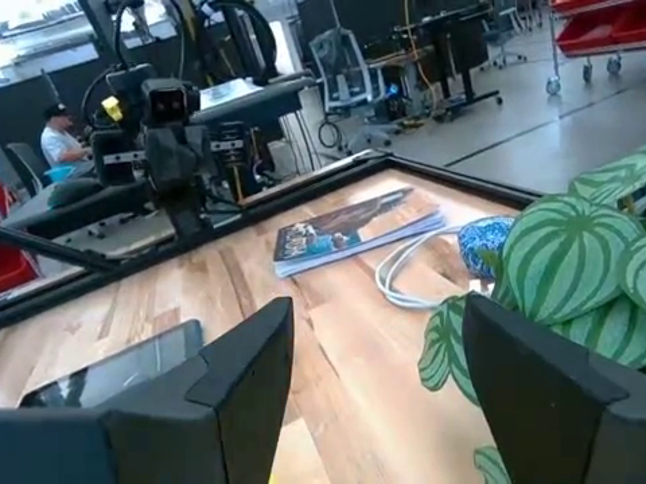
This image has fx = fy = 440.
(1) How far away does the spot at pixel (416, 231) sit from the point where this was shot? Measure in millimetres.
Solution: I'd estimate 528 mm.
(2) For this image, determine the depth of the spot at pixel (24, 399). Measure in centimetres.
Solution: Around 44.9 cm.
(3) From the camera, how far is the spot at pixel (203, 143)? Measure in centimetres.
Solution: 54.7 cm from the camera.
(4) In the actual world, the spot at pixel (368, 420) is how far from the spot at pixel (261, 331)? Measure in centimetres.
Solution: They're about 23.9 cm apart.
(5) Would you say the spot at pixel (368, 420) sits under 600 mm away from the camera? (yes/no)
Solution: yes
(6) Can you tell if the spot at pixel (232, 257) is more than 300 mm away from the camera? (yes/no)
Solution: yes
